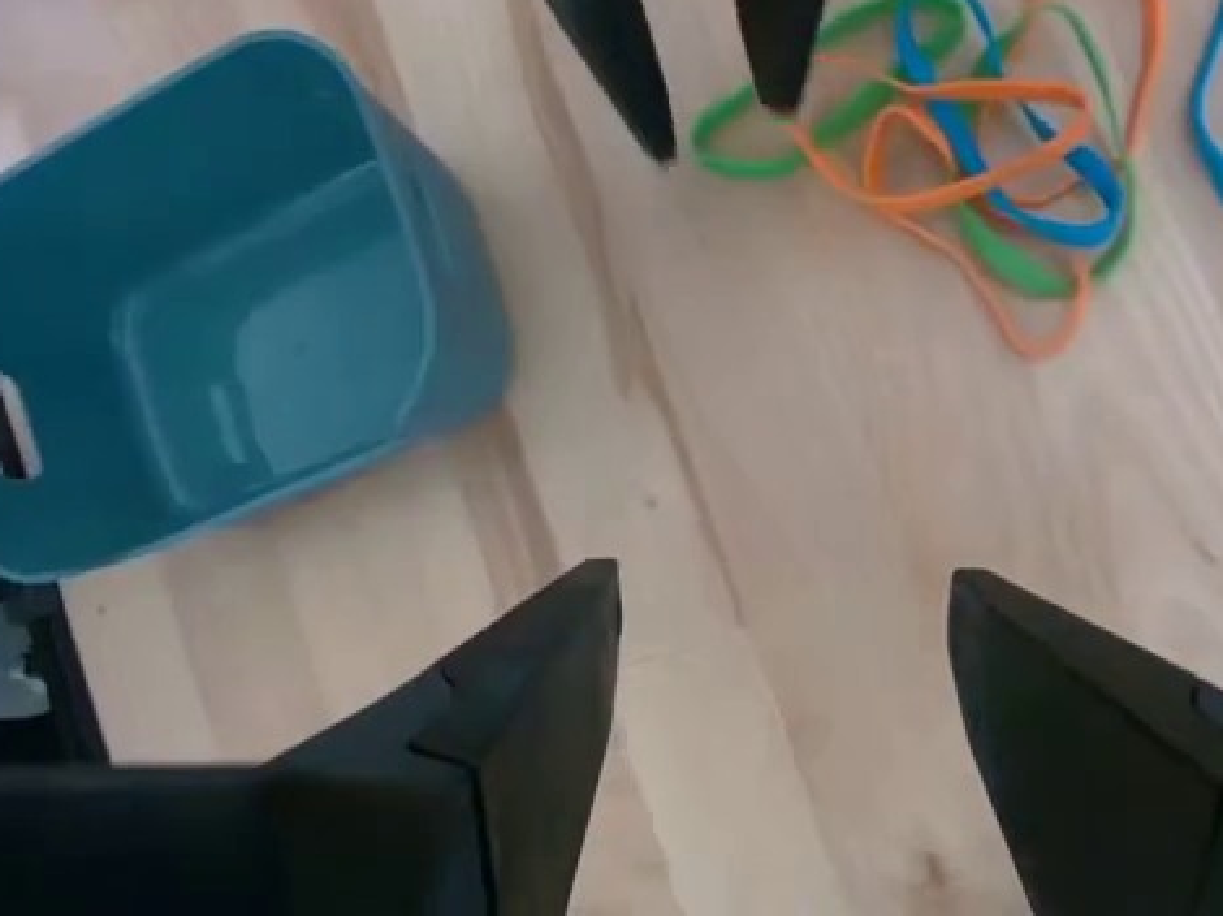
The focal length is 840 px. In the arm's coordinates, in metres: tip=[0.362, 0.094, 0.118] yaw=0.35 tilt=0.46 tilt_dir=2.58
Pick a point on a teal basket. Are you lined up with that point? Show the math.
Teal basket: at (217, 279)
Going straight down, the gripper lands at: (884, 523)
Error right in the image ≈ -0.211 m
Error up in the image ≈ 0.074 m
Image right, in the arm's axes = (cos(yaw), sin(yaw)) = (cos(0.35), sin(0.35)) = (0.939, 0.343)
Image up, in the arm's axes = (-sin(yaw), cos(yaw)) = (-0.343, 0.939)
Move = error right · image right + error up · image up = -0.211 · (0.939, 0.343) + 0.074 · (-0.343, 0.939) = (-0.224, -0.003) m
New position = tip + move = (0.362, 0.094) + (-0.224, -0.003) = (0.138, 0.091) m
Length of the move = √((-0.224)² + (-0.003)²) = 0.224 m
Lined up (within 0.02 m)? 0.224 ≥ 0.02, so no
